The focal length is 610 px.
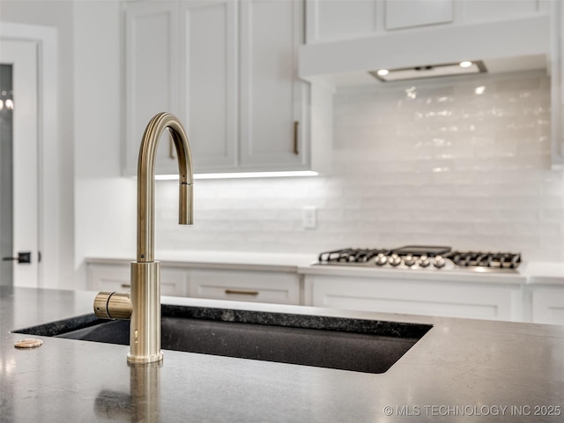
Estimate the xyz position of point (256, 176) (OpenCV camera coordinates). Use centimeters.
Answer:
(-15, -20, 351)

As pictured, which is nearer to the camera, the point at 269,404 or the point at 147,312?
the point at 269,404

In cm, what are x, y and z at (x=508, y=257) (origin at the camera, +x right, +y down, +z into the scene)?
(100, 20, 268)

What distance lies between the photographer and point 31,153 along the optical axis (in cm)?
340

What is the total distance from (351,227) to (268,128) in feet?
2.37

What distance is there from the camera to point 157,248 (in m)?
3.98

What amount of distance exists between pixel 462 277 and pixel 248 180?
1549 mm

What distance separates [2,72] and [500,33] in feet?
8.56

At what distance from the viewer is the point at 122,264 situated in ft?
10.9

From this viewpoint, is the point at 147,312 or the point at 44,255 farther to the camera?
the point at 44,255

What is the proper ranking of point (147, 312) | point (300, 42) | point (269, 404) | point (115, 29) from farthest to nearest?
1. point (115, 29)
2. point (300, 42)
3. point (147, 312)
4. point (269, 404)

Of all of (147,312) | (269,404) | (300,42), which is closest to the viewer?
(269,404)

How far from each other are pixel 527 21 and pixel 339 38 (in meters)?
0.84

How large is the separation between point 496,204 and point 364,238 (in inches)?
28.1

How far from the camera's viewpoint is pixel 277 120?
317 centimetres

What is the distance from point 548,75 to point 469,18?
0.54 metres

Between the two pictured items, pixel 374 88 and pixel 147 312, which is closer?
pixel 147 312

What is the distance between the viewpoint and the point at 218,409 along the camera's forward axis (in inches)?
28.4

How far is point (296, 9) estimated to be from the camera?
308cm

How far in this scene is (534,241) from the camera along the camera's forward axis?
299 cm

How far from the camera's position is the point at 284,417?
2.28 feet

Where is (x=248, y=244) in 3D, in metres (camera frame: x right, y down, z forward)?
(-0.20, 0.20, 3.65)

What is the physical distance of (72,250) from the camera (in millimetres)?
3412
